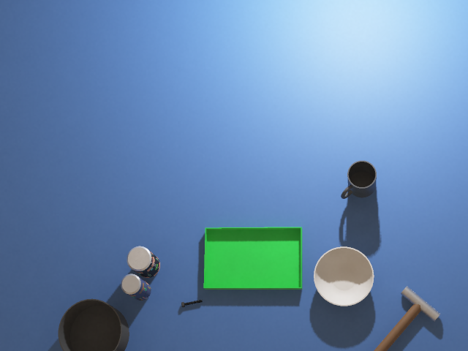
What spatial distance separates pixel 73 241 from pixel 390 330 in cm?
89.3

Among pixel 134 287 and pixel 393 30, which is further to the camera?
pixel 393 30

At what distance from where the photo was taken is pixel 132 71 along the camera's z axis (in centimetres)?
279.8

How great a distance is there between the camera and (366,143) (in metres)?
2.656

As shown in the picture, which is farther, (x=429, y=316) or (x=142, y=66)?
(x=142, y=66)

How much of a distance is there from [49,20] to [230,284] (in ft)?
3.152

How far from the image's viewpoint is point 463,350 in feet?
8.156

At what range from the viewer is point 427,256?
2.558 meters

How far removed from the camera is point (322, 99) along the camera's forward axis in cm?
270.3

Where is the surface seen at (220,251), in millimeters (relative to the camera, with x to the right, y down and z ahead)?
(-37, 206, 2628)

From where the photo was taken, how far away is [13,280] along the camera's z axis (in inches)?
105.71

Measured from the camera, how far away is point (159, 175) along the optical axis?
8.885 feet

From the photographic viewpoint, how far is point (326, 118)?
268.8 cm

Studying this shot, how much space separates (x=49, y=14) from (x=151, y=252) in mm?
812

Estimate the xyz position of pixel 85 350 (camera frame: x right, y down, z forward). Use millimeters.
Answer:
(-399, 469, 2606)

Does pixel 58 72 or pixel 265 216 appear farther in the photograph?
pixel 58 72

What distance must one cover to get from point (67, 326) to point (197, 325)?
1.140ft
